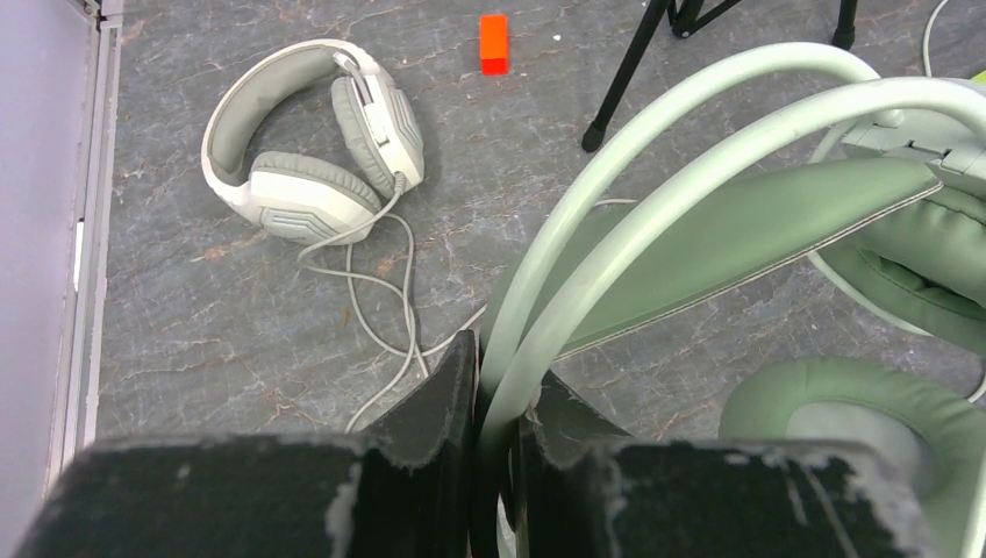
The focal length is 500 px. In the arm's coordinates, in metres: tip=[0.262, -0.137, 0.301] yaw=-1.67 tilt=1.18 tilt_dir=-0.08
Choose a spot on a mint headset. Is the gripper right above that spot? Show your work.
Mint headset: at (744, 222)
Going straight down, the gripper lands at: (494, 343)
Gap right in the picture: about 0.057 m
Gap up in the picture: about 0.018 m
Picture right, in the arm's axes = (cos(yaw), sin(yaw)) = (cos(-1.67), sin(-1.67)) = (-0.099, -0.995)
Picture up, in the arm's axes = (-sin(yaw), cos(yaw)) = (0.995, -0.099)
Move = gap right * picture right + gap up * picture up = 0.057 * (-0.099, -0.995) + 0.018 * (0.995, -0.099) = (0.012, -0.058) m
New position = tip + move = (0.262, -0.137) + (0.012, -0.058) = (0.274, -0.195) m
Distance to move = sqrt(0.012^2 + (-0.058)^2) = 0.059 m
Lined up (within 0.02 m)? 0.059 >= 0.02, so no
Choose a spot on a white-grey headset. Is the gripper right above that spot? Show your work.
White-grey headset: at (305, 204)
Going straight down, the gripper lands at: (494, 343)
Gap right in the picture: about -0.152 m
Gap up in the picture: about 0.140 m
Picture right, in the arm's axes = (cos(yaw), sin(yaw)) = (cos(-1.67), sin(-1.67)) = (-0.099, -0.995)
Picture up, in the arm's axes = (-sin(yaw), cos(yaw)) = (0.995, -0.099)
Move = gap right * picture right + gap up * picture up = -0.152 * (-0.099, -0.995) + 0.140 * (0.995, -0.099) = (0.154, 0.137) m
New position = tip + move = (0.262, -0.137) + (0.154, 0.137) = (0.416, 0.000) m
Distance to move = sqrt(0.154^2 + 0.137^2) = 0.206 m
Lined up (within 0.02 m)? 0.206 >= 0.02, so no
